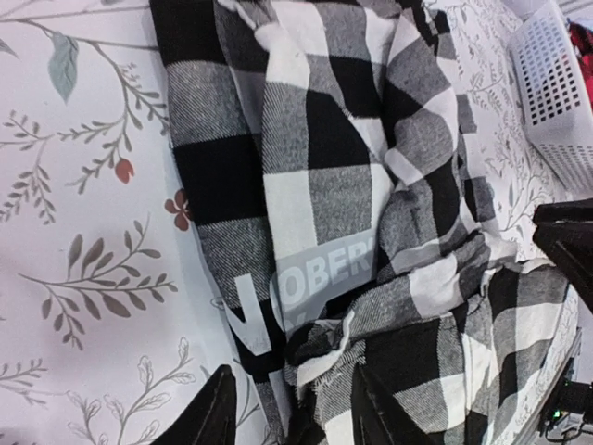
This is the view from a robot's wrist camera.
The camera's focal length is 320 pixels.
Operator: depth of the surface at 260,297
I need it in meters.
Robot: 0.125 m
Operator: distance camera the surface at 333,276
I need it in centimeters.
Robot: 14.6 cm
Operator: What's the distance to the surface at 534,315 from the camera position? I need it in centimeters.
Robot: 18.7 cm
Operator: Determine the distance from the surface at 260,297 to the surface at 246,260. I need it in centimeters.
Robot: 1.6 cm
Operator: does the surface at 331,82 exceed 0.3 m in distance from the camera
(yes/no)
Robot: no
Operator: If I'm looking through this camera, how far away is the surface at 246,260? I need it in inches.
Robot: 4.9 in
